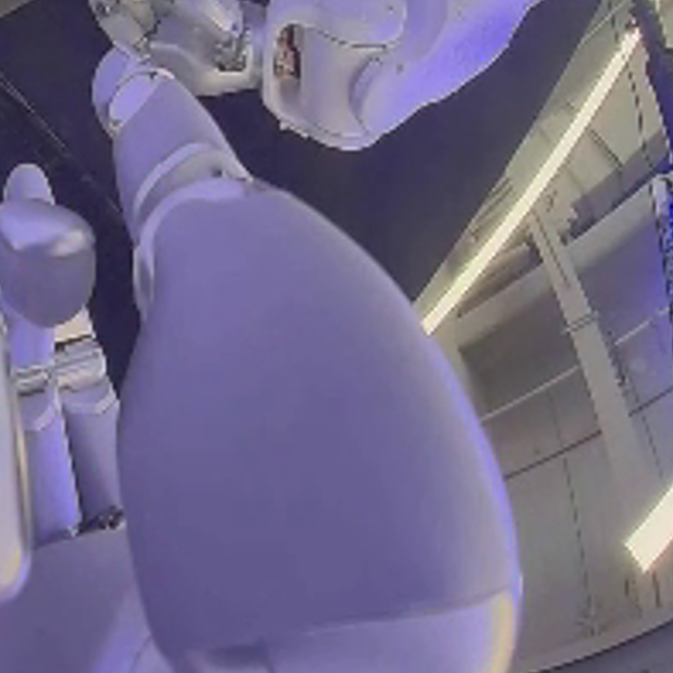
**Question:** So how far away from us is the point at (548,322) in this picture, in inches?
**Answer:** About 117.2 in.

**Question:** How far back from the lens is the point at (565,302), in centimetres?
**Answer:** Roughly 270.6 cm from the viewpoint.

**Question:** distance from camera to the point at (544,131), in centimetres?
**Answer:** 289.6 cm from the camera.

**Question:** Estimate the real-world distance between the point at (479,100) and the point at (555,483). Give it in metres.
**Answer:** About 2.354 m.

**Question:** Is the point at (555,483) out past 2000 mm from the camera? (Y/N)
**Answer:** Y

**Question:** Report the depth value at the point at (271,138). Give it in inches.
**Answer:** That's 43.4 in.

